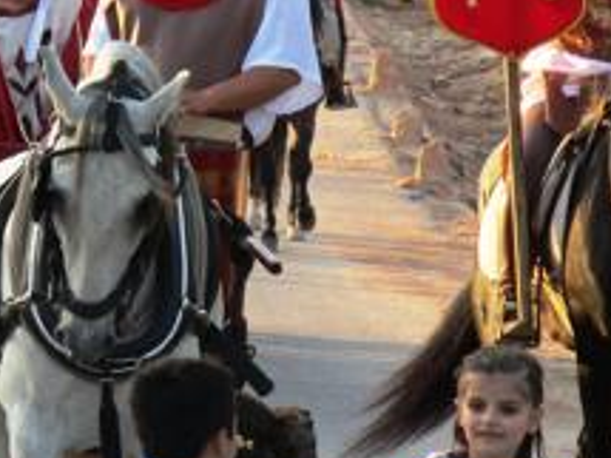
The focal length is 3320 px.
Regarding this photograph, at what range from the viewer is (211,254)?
9830 millimetres

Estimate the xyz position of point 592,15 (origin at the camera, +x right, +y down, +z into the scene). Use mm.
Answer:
(1081, -804, 12562)

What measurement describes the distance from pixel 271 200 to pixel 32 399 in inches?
445

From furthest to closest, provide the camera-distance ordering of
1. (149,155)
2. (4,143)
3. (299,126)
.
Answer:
(299,126)
(4,143)
(149,155)

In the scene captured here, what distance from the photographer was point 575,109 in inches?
502

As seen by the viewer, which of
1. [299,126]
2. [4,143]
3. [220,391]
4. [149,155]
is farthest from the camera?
[299,126]

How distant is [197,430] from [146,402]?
122 mm

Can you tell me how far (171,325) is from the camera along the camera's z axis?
943 cm

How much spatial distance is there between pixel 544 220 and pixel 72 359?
129 inches

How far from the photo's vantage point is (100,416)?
9.47 m

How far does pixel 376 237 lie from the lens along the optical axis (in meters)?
22.2

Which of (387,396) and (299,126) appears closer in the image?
(387,396)

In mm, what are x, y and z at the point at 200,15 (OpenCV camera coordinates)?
(-361, -734, 11400)

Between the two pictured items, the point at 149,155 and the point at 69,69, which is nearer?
the point at 149,155

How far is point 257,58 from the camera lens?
11.3 meters

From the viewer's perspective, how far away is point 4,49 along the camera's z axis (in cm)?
1158

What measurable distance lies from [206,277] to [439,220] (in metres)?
13.6

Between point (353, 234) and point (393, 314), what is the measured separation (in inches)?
124

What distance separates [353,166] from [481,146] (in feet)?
8.99

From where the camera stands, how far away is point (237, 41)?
11408mm

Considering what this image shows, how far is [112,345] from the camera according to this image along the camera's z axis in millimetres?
9413

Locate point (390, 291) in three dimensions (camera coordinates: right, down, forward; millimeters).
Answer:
(512, 376, 20032)

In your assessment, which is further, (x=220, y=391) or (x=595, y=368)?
(x=595, y=368)
